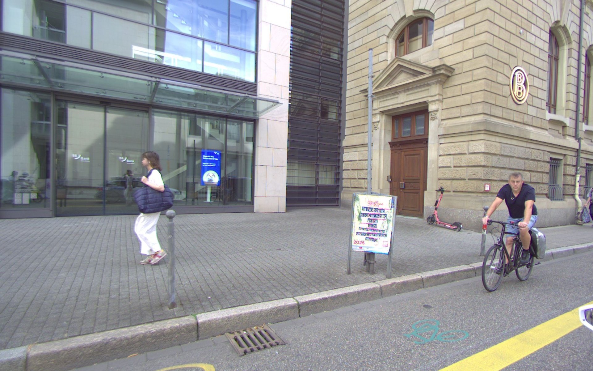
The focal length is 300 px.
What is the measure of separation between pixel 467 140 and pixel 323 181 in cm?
674

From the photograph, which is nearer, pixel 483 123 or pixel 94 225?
pixel 94 225

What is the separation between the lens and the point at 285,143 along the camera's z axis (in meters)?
11.9

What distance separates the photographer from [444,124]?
33.1 ft

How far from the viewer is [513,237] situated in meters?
5.33

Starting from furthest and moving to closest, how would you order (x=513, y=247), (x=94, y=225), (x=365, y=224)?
(x=94, y=225) > (x=513, y=247) > (x=365, y=224)

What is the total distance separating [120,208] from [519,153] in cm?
1324

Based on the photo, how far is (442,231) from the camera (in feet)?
28.7

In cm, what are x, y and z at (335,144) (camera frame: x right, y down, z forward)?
(174, -193, 1424)

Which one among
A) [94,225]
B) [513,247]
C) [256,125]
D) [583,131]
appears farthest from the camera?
[583,131]

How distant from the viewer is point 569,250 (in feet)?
25.7

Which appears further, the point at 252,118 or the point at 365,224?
the point at 252,118

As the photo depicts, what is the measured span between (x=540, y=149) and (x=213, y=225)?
12020 mm

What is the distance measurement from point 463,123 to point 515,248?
5765 mm

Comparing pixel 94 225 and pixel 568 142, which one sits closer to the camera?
pixel 94 225

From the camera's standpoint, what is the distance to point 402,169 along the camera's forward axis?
40.0ft

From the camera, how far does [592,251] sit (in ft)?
25.8

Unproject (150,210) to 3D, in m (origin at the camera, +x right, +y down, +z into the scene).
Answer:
(-2.19, 0.31, 4.47)

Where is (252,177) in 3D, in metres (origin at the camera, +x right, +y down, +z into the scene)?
(-1.74, -0.38, 11.45)

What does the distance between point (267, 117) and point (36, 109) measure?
2180cm

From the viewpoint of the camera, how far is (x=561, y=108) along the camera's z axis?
41.4 feet

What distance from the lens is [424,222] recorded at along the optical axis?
996 centimetres

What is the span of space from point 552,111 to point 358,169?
27.4ft
